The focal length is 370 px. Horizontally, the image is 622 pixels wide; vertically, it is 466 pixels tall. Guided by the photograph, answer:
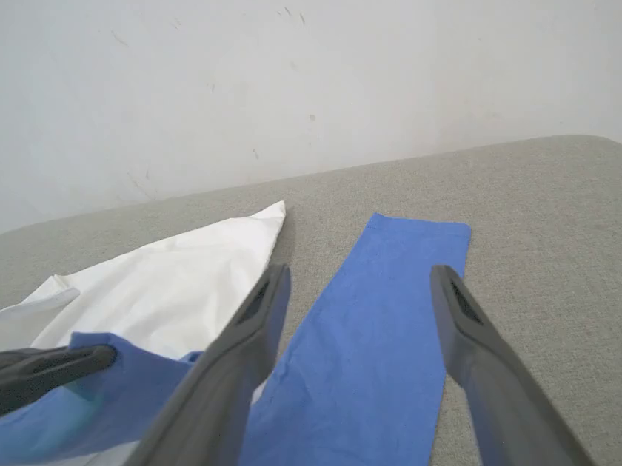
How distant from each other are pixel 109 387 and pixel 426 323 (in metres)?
0.201

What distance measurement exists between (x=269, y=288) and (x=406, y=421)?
0.587ft

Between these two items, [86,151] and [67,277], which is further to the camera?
[86,151]

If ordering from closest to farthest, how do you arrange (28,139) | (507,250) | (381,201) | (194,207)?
(507,250), (381,201), (194,207), (28,139)

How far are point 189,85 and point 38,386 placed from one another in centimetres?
59.4

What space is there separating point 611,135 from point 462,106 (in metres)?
0.288

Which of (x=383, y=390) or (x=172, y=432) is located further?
(x=383, y=390)

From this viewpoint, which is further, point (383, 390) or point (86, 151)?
point (86, 151)

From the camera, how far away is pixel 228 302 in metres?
0.332

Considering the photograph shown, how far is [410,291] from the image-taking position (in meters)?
0.297

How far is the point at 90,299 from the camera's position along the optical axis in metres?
0.400

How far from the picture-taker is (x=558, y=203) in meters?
0.348

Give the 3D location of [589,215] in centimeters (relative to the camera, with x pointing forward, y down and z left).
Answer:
(32.3, -1.7, -27.2)

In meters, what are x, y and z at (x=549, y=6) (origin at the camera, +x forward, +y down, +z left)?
(0.486, -0.339, -0.352)

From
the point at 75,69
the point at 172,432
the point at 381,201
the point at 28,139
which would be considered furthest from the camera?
the point at 28,139

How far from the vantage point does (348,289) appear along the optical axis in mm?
316

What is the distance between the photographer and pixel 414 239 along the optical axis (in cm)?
34.4

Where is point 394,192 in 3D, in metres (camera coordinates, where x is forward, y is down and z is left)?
(0.433, -0.049, -0.100)

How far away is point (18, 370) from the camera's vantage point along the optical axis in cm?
14.9

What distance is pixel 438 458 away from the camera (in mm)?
209

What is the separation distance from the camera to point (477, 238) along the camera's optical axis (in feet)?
1.082

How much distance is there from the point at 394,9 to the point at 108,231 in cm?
52.3

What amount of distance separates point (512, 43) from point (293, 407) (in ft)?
1.952
